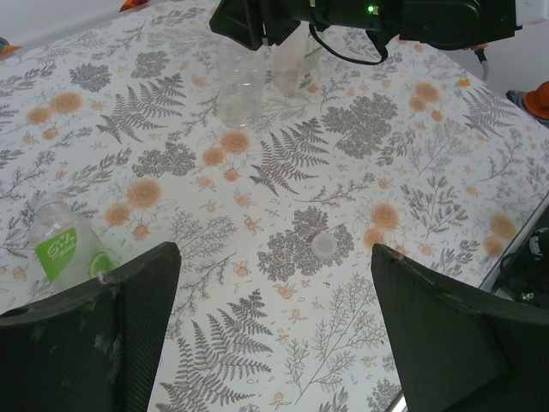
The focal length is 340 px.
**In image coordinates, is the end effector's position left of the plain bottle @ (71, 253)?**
No.

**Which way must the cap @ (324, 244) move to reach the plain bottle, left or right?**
left

